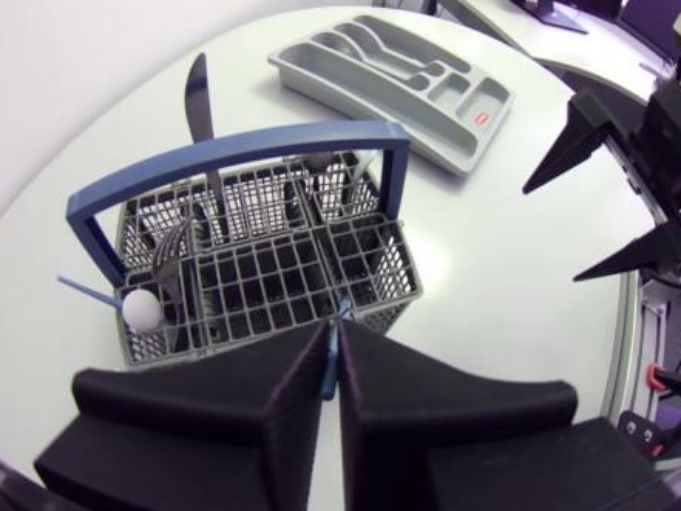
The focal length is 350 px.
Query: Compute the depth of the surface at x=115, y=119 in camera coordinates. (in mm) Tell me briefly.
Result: Estimated at 472 mm.
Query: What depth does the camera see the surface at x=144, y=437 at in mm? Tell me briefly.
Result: About 38 mm.
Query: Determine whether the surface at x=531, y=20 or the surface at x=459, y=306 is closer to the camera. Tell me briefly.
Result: The surface at x=459, y=306, it seems.
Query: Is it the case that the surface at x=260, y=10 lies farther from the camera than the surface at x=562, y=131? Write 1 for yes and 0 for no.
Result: 1
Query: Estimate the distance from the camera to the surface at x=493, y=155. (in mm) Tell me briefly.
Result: Around 495 mm.
